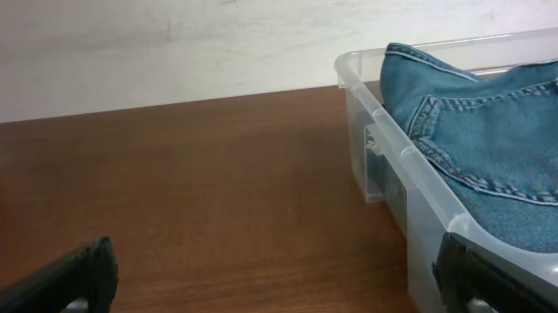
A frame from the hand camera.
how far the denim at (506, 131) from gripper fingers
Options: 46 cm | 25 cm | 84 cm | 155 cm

25 cm

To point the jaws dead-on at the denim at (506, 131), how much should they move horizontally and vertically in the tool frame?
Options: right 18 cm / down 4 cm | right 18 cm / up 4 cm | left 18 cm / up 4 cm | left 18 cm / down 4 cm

right 18 cm / down 4 cm

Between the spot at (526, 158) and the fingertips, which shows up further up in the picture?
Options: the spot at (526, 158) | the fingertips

the spot at (526, 158)

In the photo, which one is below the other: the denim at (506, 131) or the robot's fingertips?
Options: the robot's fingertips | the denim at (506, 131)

the robot's fingertips

